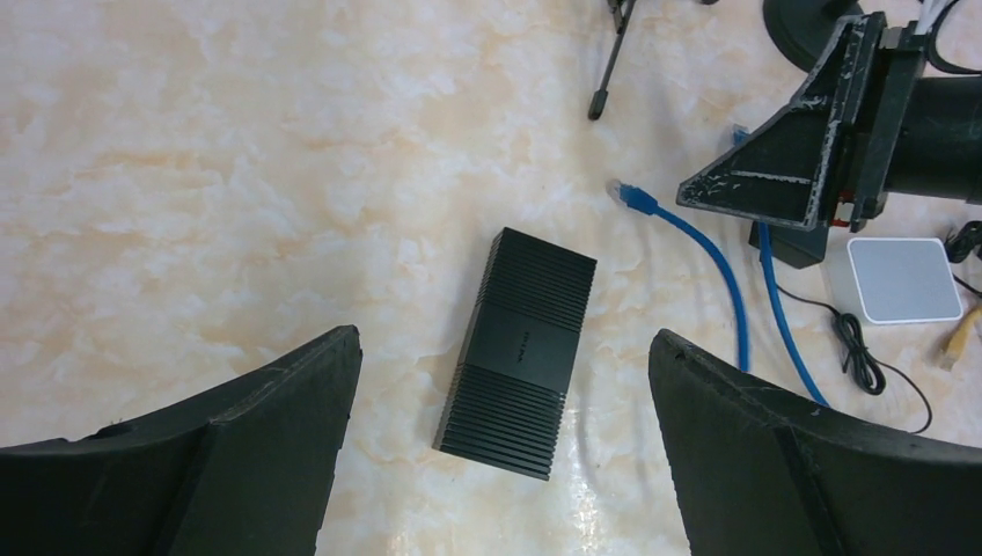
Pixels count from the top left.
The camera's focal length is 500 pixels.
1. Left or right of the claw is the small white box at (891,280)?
right
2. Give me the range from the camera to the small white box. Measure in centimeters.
39.1 cm
